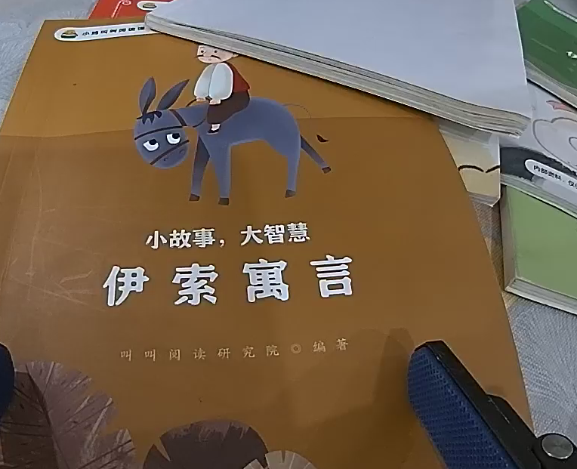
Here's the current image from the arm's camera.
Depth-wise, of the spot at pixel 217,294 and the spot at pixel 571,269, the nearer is the spot at pixel 217,294.
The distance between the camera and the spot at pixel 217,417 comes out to ten centimetres.
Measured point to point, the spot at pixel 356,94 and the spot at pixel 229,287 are nine centimetres apart.
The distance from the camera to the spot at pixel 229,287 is twelve centimetres.
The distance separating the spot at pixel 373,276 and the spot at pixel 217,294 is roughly four centimetres.
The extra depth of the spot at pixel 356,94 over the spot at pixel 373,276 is four centimetres.
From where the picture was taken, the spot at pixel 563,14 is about thirty-three centimetres away.
